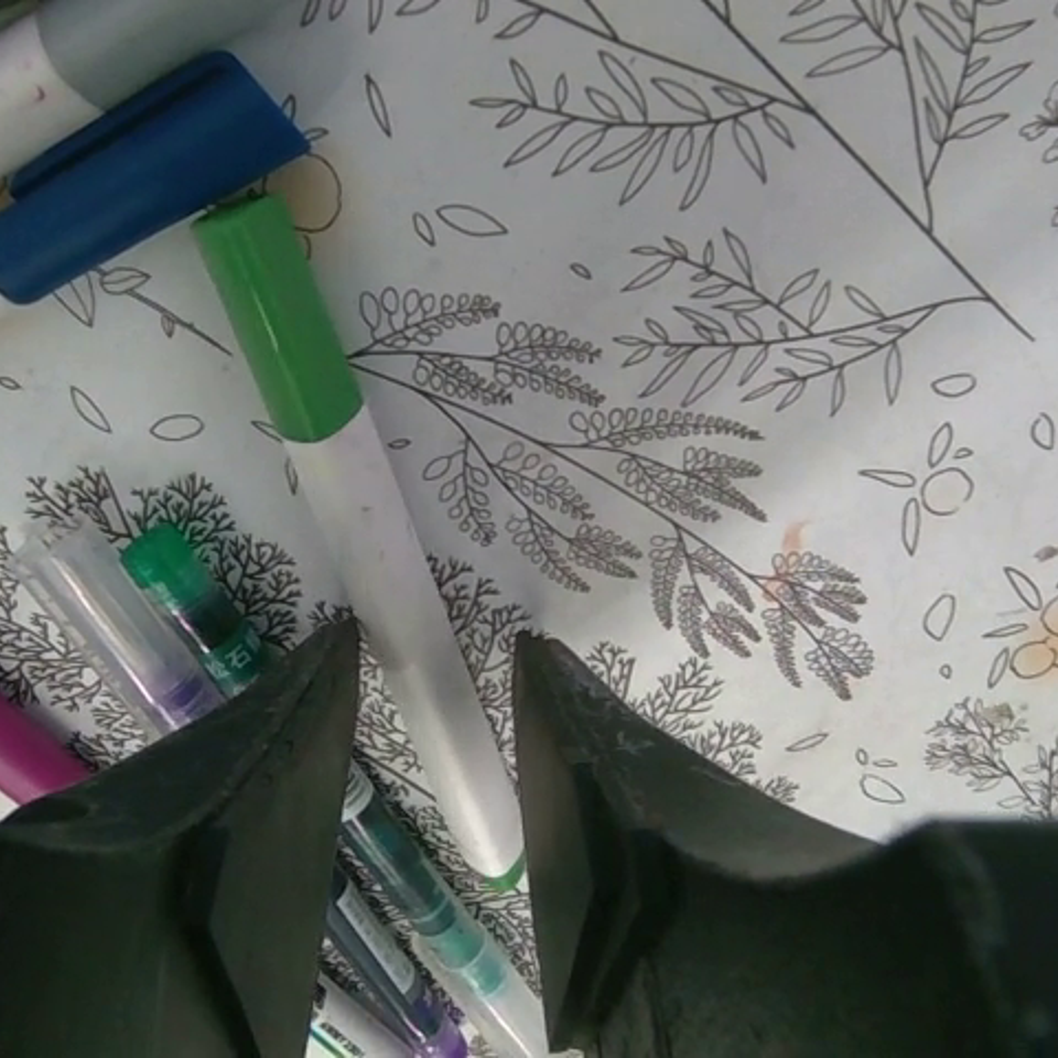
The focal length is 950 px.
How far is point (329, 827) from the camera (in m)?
0.132
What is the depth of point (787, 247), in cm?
12.7
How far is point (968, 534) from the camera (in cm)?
15.1
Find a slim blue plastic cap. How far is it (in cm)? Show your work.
Location: (199, 133)
Opposite edges: (95, 122), (158, 231)
Apparent size = sqrt((158 - 95)**2 + (231 - 122)**2) = 126 px
True size ~ 1.4 cm
Depth = focal length * true size / apparent size = 950 * 1.4 / 126 = 10.6 cm
